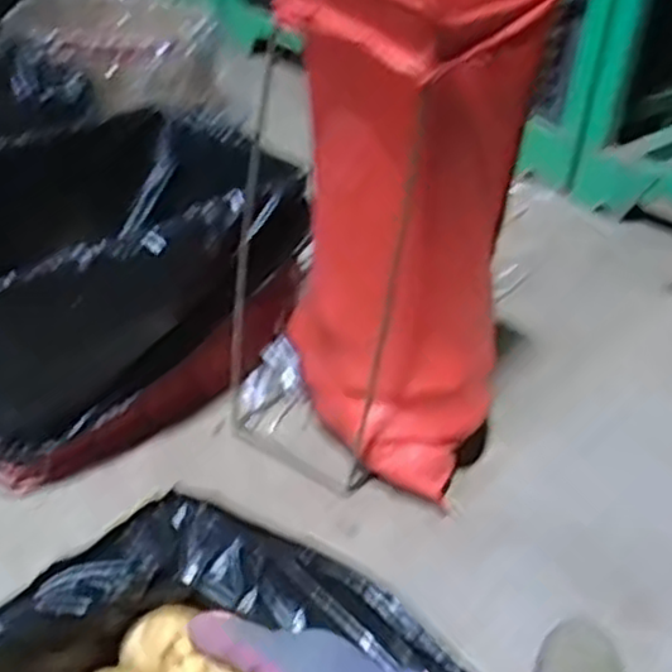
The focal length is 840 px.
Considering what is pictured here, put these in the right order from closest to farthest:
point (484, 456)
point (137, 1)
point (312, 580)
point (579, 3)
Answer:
point (312, 580) → point (484, 456) → point (579, 3) → point (137, 1)

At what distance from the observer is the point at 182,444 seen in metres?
1.211

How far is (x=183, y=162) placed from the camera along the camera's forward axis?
4.076ft

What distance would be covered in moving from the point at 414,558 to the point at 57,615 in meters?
0.530

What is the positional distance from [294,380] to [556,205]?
2.699 ft

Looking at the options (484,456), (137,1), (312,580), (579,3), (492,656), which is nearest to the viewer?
(312,580)

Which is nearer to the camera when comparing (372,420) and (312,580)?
(312,580)

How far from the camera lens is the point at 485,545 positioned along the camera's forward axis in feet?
3.362

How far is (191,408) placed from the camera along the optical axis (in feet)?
3.919

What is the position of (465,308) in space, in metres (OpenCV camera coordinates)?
(0.163, -0.034, 1.055)

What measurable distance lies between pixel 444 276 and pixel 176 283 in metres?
0.324

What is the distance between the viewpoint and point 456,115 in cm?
88.4

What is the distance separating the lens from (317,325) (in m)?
1.079

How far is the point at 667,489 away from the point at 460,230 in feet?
1.353

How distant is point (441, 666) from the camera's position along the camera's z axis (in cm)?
56.1

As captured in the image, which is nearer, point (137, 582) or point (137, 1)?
point (137, 582)

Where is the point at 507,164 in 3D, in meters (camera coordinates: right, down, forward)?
(0.209, -0.209, 1.021)

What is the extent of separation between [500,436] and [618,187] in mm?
861

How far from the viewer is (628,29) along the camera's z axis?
164.0cm

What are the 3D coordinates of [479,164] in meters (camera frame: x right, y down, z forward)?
(0.167, -0.200, 0.977)

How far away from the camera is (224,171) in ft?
3.939

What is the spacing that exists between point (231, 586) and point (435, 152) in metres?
0.517

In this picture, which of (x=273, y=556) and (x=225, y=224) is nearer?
(x=273, y=556)
